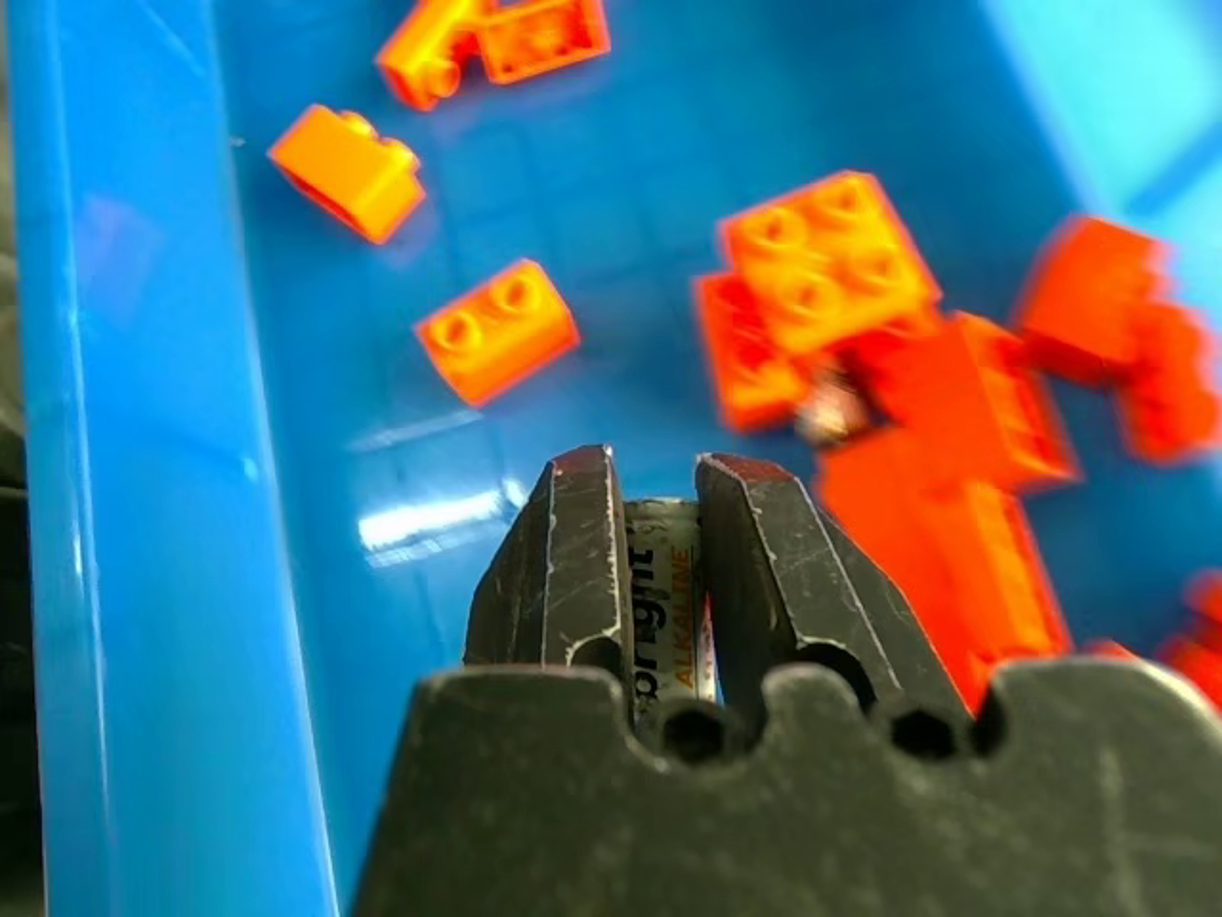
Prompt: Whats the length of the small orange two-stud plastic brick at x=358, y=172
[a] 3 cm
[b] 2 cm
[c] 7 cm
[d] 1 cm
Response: [a]

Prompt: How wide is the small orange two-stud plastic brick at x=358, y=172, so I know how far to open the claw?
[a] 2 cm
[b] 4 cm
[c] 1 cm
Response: [a]

